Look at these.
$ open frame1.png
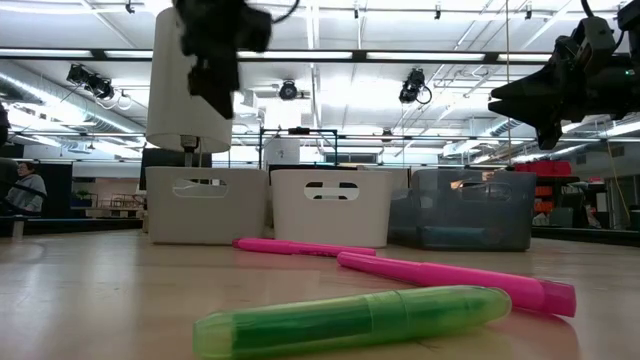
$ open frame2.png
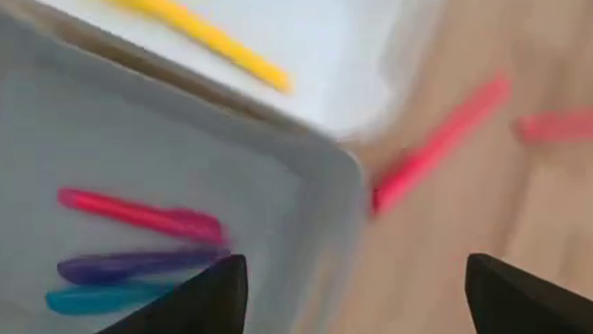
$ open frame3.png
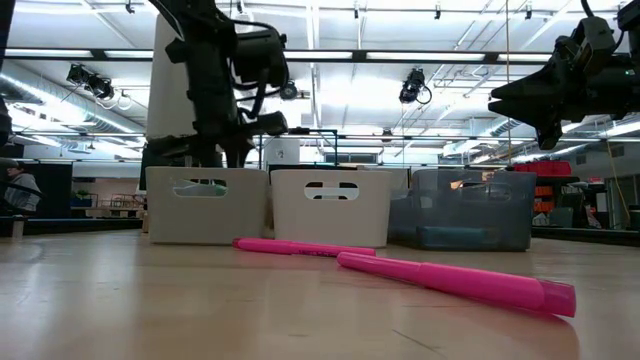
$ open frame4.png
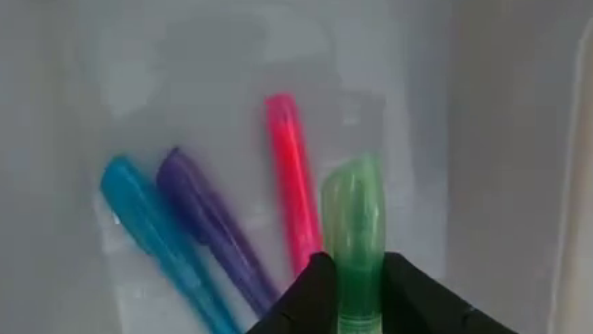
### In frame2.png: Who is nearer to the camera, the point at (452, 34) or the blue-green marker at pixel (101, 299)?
the blue-green marker at pixel (101, 299)

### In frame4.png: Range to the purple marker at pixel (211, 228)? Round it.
0.15m

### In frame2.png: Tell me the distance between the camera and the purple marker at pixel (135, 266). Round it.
0.24m

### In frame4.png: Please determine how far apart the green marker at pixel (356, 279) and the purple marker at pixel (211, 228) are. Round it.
0.07m

